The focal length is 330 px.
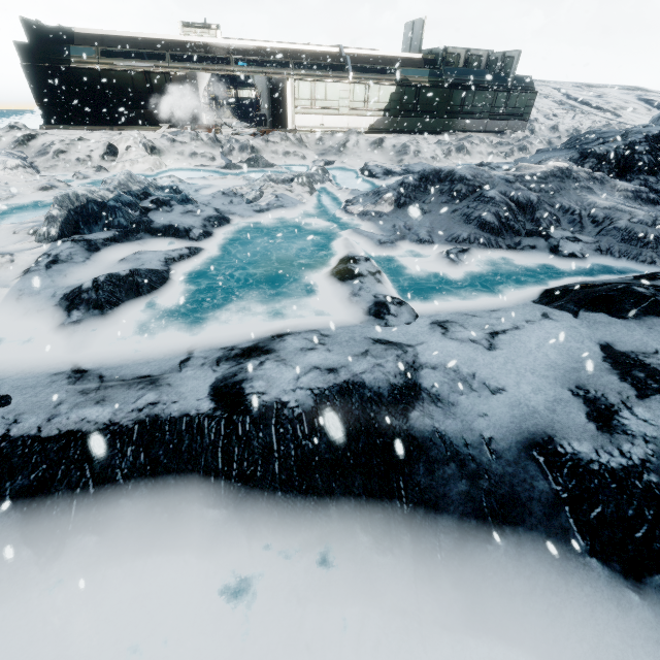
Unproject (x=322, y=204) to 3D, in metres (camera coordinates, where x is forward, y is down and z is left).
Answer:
(12.59, -4.78, 0.29)

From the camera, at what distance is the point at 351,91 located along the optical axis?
21.4 metres

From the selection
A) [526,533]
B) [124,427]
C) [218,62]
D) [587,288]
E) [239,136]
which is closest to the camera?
[526,533]

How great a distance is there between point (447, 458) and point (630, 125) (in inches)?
1807

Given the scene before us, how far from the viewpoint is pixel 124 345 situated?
17.9 ft

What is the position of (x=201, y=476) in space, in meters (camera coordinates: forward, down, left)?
(3.54, 1.58, 1.38)

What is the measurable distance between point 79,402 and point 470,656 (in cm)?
473

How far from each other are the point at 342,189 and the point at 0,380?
12356 millimetres

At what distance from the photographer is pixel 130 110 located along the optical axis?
1936 cm

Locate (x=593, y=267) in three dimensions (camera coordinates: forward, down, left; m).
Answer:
(8.86, -1.67, -7.07)

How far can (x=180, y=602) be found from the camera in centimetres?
288

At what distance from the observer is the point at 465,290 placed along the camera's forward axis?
7.69m

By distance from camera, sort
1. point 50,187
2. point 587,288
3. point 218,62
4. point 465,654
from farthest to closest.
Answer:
point 218,62 > point 50,187 > point 587,288 > point 465,654

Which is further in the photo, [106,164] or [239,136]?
[239,136]

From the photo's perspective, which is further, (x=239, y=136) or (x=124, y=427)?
(x=239, y=136)

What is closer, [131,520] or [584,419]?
[131,520]

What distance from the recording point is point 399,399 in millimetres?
4152

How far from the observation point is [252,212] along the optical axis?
10.7 meters

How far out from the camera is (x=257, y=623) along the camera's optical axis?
278cm

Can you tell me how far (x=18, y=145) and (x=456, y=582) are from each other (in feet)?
74.4

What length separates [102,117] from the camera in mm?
19219

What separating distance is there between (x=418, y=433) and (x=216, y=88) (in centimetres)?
3093

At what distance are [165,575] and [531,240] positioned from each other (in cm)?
1067
